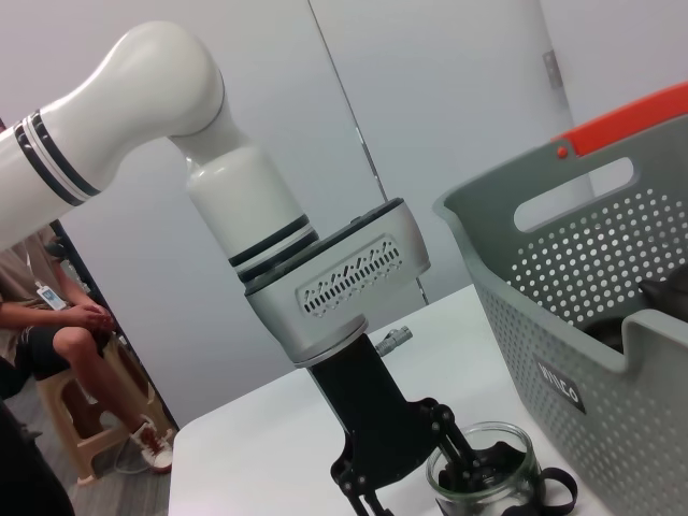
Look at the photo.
- range to the spot at pixel 33,201: 39.8 centimeters
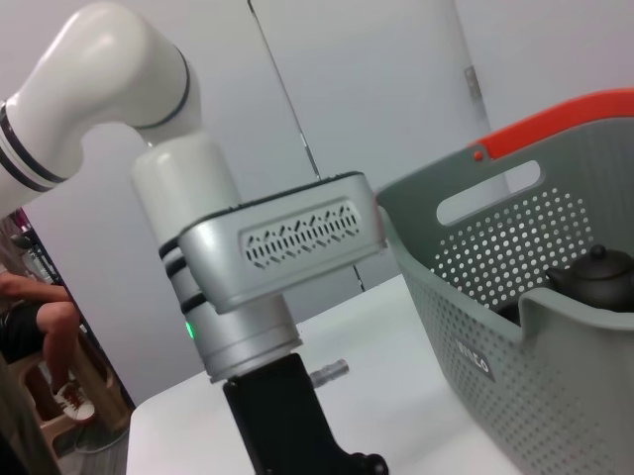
- range to the spot at pixel 293,449: 36.7 centimeters
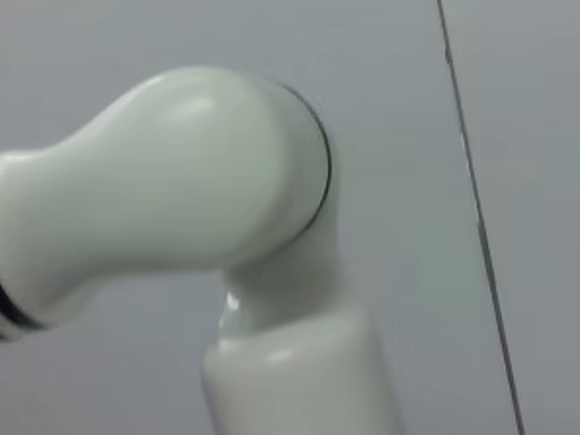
- range to the spot at pixel 86,211: 38.6 centimeters
